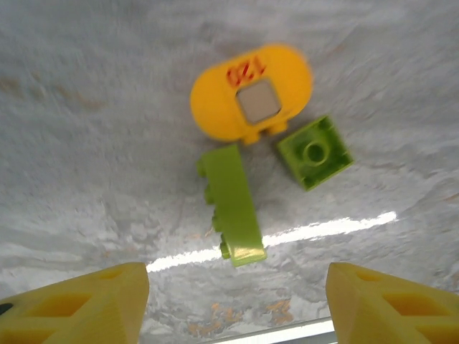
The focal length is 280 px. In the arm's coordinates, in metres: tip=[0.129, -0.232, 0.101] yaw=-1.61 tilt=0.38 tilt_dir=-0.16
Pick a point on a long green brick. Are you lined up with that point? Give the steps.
Long green brick: pixel (231, 204)
Where the gripper would land: (231, 232)
Gap right in the picture ≈ 0.000 m
Gap up in the picture ≈ 0.015 m
Picture right, in the arm's axes = (cos(yaw), sin(yaw)) = (cos(-1.61), sin(-1.61)) = (-0.039, -0.999)
Picture up, in the arm's axes = (-sin(yaw), cos(yaw)) = (0.999, -0.039)
Move = gap right · picture right + gap up · picture up = 0.000 · (-0.039, -0.999) + 0.015 · (0.999, -0.039) = (0.015, -0.001) m
New position = tip + move = (0.129, -0.232) + (0.015, -0.001) = (0.144, -0.233) m
Distance to move = √(0.015² + (-0.001)²) = 0.015 m
Lined up (within 0.02 m)? 0.015 < 0.02, so yes
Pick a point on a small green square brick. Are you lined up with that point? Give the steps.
Small green square brick: pixel (314, 152)
Where the gripper would land: (231, 232)
Gap right in the picture ≈ 0.047 m
Gap up in the picture ≈ 0.042 m
Picture right, in the arm's axes = (cos(yaw), sin(yaw)) = (cos(-1.61), sin(-1.61)) = (-0.039, -0.999)
Picture up, in the arm's axes = (-sin(yaw), cos(yaw)) = (0.999, -0.039)
Move = gap right · picture right + gap up · picture up = 0.047 · (-0.039, -0.999) + 0.042 · (0.999, -0.039) = (0.040, -0.049) m
New position = tip + move = (0.129, -0.232) + (0.040, -0.049) = (0.169, -0.281) m
Distance to move = √(0.040² + (-0.049)²) = 0.063 m
Lined up (within 0.02 m)? 0.063 ≥ 0.02, so no
